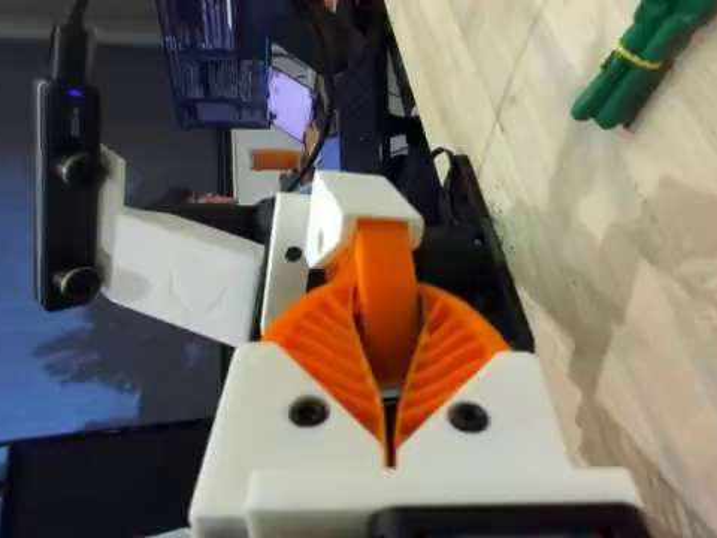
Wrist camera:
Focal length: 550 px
Operator: distance from pixel (665, 79) to pixel (553, 66)? Measure in cm. Answer in JSON.
Robot: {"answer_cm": 9.8}
Operator: At what distance from the camera does pixel (481, 233) appear? Measure in cm. Answer in JSON.
Robot: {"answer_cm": 42.8}
Operator: Depth-wise, pixel (657, 218) or pixel (553, 66): which comes first? Answer in JSON.
Robot: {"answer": "pixel (657, 218)"}
Operator: Say how far pixel (657, 218) is from pixel (702, 100). Measure in cm. Answer in JSON.
Robot: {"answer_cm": 5.8}
Operator: Who's farther from the camera here, pixel (265, 48) or pixel (532, 73)? Answer in JSON.
Robot: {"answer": "pixel (265, 48)"}
Operator: I want to know how far pixel (702, 100) is from the camera. Measure in cm. Answer in JSON.
Robot: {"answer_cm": 23.4}
